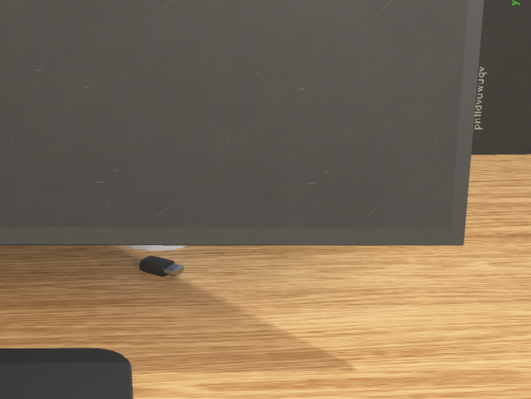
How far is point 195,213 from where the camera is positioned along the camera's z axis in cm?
98.3

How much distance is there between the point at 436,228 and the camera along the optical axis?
100.1cm

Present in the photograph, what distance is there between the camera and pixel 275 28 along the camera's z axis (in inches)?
37.45

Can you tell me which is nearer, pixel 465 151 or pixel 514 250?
pixel 465 151

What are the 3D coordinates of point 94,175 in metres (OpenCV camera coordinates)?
(-0.098, -0.014, 0.969)

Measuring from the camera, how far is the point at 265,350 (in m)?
1.13

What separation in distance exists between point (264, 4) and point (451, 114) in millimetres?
128

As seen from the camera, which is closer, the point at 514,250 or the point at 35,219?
the point at 35,219

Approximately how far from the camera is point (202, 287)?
4.042 feet

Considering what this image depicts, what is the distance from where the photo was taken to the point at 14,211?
0.97 meters

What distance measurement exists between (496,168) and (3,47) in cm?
69.0

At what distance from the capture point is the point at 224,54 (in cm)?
95.3

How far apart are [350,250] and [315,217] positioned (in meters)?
0.33

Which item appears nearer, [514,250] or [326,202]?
[326,202]

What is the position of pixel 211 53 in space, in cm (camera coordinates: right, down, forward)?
(-3.1, -8.2, 95.2)

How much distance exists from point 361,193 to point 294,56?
0.303 feet

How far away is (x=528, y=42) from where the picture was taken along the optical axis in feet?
5.79

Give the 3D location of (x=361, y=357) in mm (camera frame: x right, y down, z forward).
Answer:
(64, 105, 1126)

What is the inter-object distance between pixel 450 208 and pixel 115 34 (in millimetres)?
223

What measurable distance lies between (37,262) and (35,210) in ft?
0.98

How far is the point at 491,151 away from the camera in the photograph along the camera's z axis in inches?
70.78
